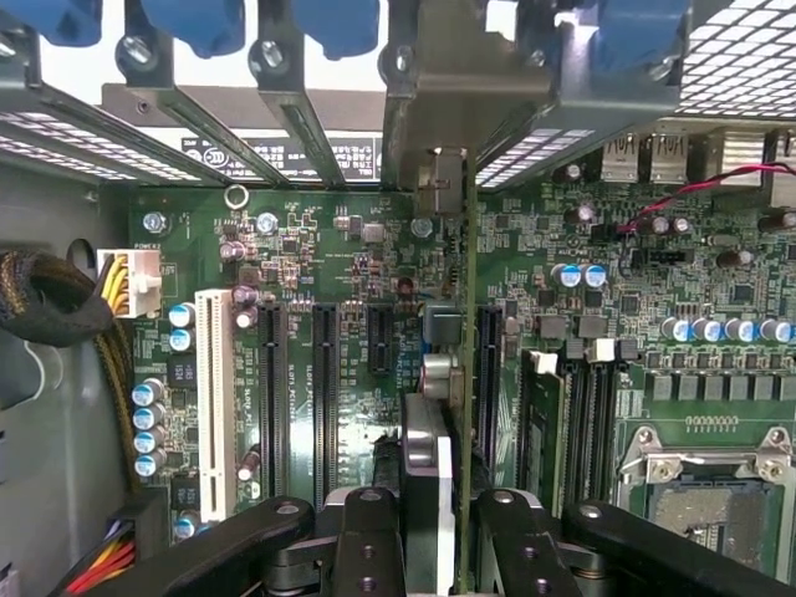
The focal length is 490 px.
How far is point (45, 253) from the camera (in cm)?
14.3
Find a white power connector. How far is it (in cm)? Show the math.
Pixel: (144, 282)
Edge pixels: (129, 250), (129, 317)
Span in the image = 317 - 250 = 67 px
True span ~ 2.2 cm
Depth = focal length * true span / span in the image = 490 * 2.2 / 67 = 16.1 cm
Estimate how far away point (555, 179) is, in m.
0.184
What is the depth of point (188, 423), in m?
0.189
